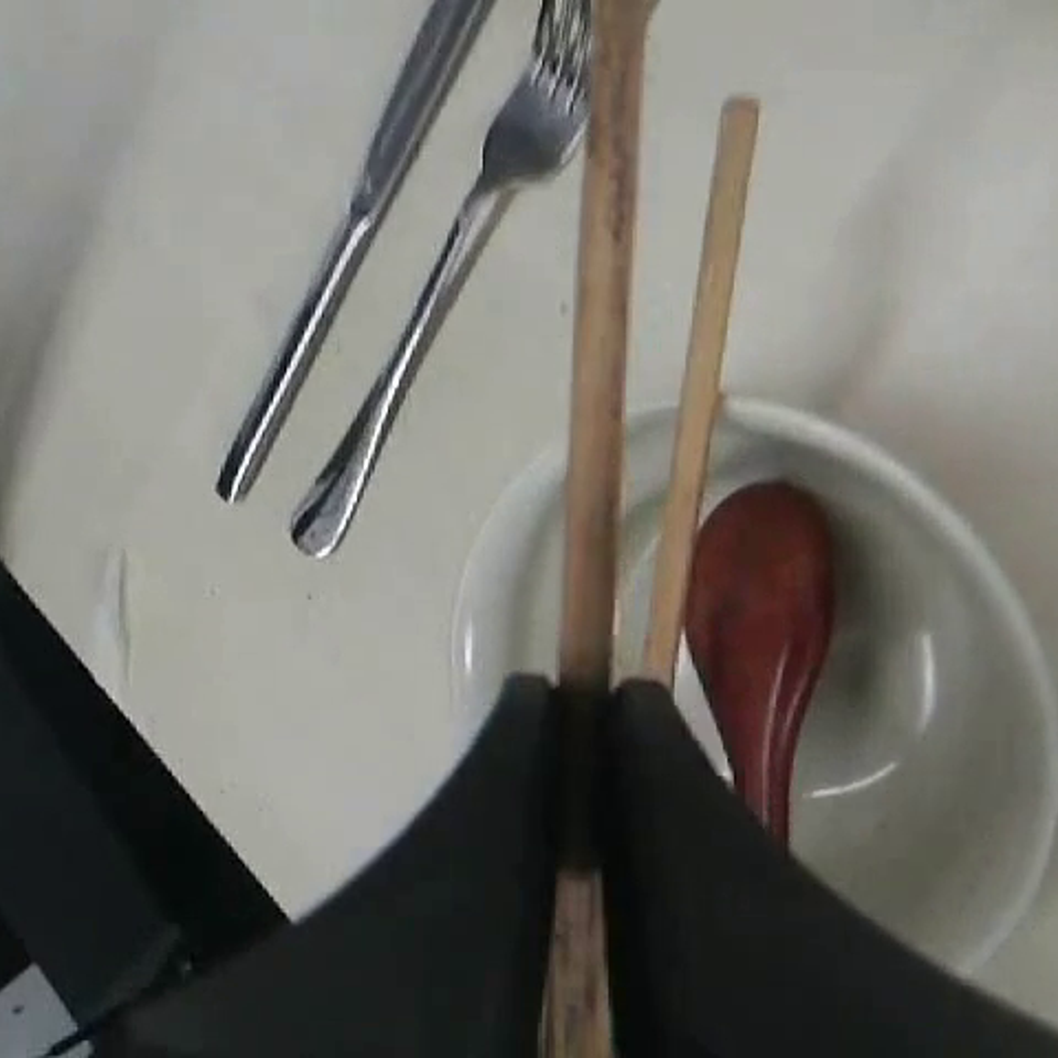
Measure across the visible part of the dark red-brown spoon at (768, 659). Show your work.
Actual span ~ 2.8 cm
Endpoints: (690, 650), (820, 665)
Span in pixels = sqrt((820 - 690)**2 + (665 - 650)**2) = 131 px
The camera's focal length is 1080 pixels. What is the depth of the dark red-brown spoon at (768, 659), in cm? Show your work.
Distance from the camera = focal length * actual span / span in pixels = 1080 * 2.8 / 131 = 23.1 cm
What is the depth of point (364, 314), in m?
0.33
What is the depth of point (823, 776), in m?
0.26
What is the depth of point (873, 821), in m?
0.25
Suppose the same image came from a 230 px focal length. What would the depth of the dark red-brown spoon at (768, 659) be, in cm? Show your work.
Distance from the camera = focal length * actual span / span in pixels = 230 * 2.8 / 131 = 4.9 cm
